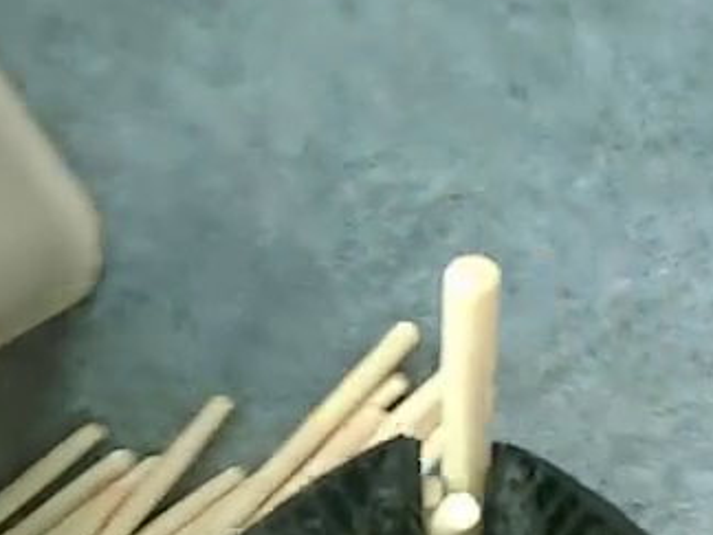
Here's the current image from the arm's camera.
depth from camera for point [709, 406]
20.3cm.
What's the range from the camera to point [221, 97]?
21.7cm.
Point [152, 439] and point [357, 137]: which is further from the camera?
Point [152, 439].
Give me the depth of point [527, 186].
20.3cm.
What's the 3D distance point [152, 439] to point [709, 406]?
12.9cm.
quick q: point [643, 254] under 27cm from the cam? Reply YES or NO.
YES.
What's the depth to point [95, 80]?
22.5cm.
